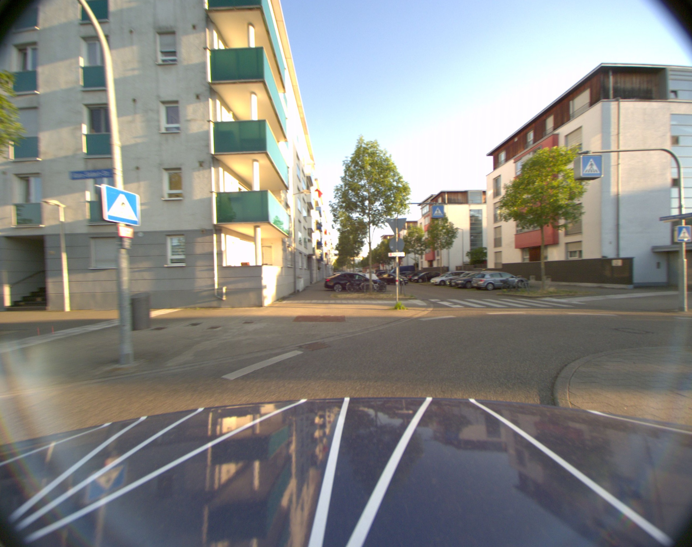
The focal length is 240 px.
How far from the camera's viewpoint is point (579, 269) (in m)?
17.9

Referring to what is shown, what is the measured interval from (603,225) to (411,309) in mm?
16163

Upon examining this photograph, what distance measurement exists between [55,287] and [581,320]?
68.2 feet

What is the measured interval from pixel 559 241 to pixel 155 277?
1056 inches

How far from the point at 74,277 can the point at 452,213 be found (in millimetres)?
43991

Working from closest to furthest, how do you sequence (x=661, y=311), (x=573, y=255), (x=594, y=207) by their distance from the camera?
1. (x=661, y=311)
2. (x=594, y=207)
3. (x=573, y=255)

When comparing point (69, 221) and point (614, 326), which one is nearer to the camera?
point (614, 326)

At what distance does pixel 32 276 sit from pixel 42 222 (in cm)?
306

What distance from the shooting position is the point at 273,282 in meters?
12.1

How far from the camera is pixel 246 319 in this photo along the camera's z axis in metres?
8.64

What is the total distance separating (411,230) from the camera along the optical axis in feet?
127

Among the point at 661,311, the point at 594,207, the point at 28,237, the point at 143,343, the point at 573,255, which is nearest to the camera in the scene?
the point at 143,343

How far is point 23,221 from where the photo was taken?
34.2ft

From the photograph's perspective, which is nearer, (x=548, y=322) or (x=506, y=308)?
(x=548, y=322)

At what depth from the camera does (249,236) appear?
40.3 ft

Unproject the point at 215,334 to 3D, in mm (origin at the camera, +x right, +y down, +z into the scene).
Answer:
(-3743, 1637, 6867)

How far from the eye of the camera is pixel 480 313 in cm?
985

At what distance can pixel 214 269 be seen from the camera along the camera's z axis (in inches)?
402

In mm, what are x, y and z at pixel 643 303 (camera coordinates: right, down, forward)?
(13787, 1252, 11324)

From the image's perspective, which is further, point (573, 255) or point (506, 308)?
point (573, 255)

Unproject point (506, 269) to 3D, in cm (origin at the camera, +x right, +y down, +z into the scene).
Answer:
(1690, -72, 2581)

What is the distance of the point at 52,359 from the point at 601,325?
1432cm

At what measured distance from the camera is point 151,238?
33.4 ft
